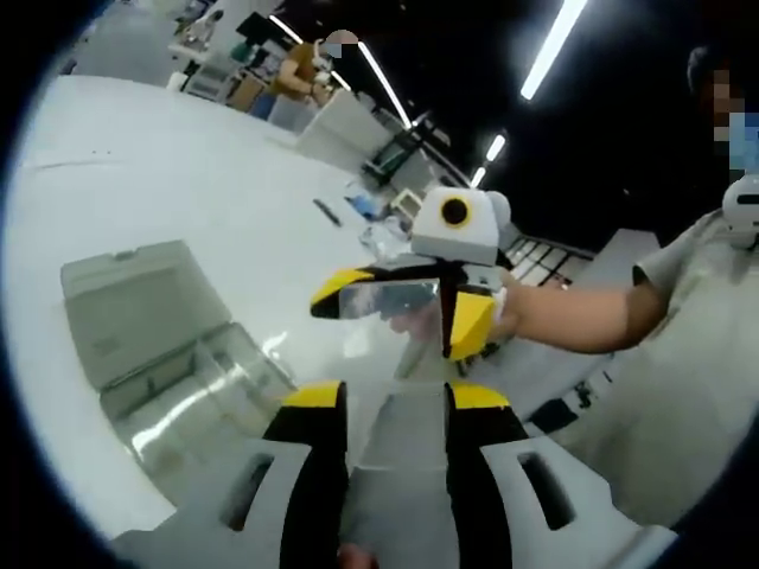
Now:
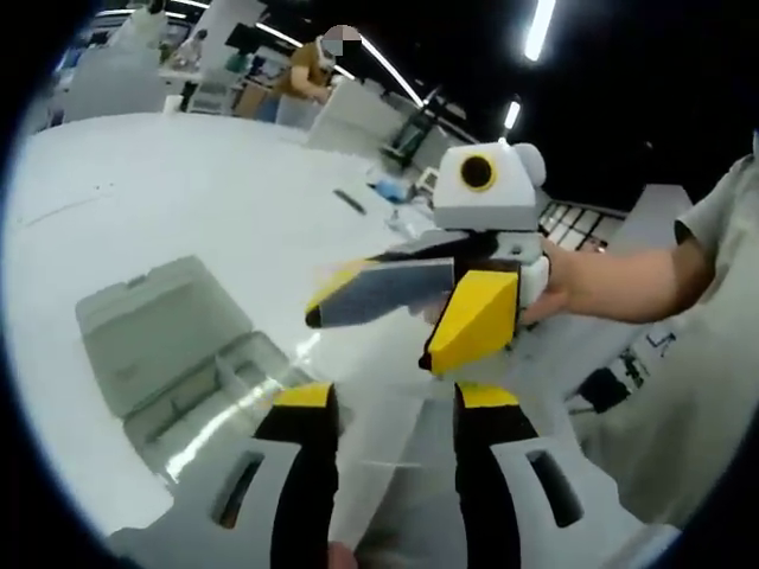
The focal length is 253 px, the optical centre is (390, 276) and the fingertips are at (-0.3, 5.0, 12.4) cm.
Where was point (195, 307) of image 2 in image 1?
[177, 291]
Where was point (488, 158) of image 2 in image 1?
[465, 201]
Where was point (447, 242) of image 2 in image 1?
[421, 265]
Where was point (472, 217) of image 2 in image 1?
[445, 248]
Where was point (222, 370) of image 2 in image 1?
[199, 356]
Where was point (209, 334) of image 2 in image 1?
[189, 320]
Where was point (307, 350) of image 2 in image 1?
[275, 346]
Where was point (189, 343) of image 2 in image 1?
[168, 325]
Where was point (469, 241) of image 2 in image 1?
[439, 266]
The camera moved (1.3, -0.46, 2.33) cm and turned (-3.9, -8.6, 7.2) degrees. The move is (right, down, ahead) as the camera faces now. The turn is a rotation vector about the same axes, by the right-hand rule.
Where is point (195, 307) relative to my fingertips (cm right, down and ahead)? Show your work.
Match in image 1: (177, 291)
Lens distortion: too large to triangulate
Depth ≈ 19.8 cm
Right of the camera ≈ -19.7 cm
Down from the camera ≈ 3.2 cm
From the fingertips = (right, down, depth) − fingertips = (-19.7, 3.2, 19.8) − (-0.3, 5.0, 12.4) = (-19.4, -1.8, 7.4) cm
Between the fingers? no
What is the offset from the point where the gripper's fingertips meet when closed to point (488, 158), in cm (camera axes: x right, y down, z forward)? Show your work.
Match in image 1: (465, 201)
Lens distortion: too large to triangulate
Depth ≈ 15.3 cm
Right of the camera ≈ 6.8 cm
Down from the camera ≈ -8.2 cm
From the fingertips = (right, down, depth) − fingertips = (6.8, -8.2, 15.3) − (-0.3, 5.0, 12.4) = (7.1, -13.2, 2.9) cm
Between the fingers? no
